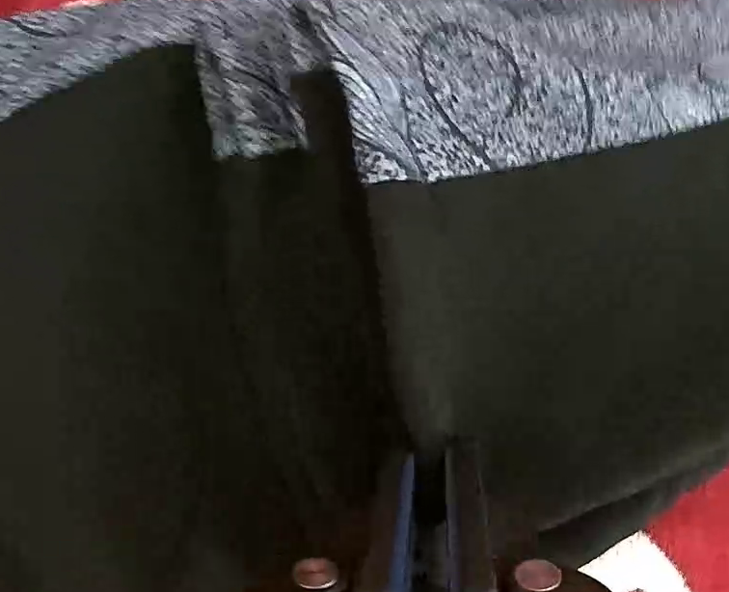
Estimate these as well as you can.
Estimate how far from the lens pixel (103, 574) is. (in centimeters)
11.9 centimeters
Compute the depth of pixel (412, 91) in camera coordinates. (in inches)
5.7 inches
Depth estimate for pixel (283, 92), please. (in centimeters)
15.4 centimeters
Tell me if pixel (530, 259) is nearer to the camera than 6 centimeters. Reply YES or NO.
NO
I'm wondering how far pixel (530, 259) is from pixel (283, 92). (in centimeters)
7.9 centimeters
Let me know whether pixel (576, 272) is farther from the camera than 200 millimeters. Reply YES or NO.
NO
